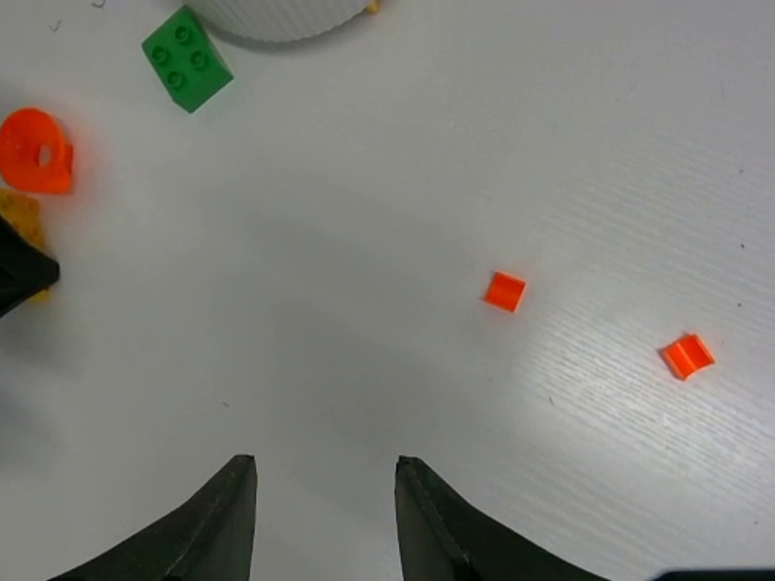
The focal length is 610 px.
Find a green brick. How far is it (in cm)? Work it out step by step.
Pixel: (191, 69)
Opposite edges: (160, 76), (212, 45)
Apparent span = sqrt((212 - 160)^2 + (76 - 45)^2) = 61 px
Actual span: about 3.2 cm
Depth = focal length * actual span / apparent span = 610 * 3.2 / 61 = 32.0 cm
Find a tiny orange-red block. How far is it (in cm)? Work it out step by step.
Pixel: (685, 356)
Opposite edges: (670, 368), (704, 345)
Apparent span = sqrt((704 - 670)^2 + (368 - 345)^2) = 41 px
Actual span: about 1.8 cm
Depth = focal length * actual span / apparent span = 610 * 1.8 / 41 = 26.8 cm
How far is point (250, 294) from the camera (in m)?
0.338
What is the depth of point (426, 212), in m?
0.309
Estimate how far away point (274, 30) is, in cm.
29.3
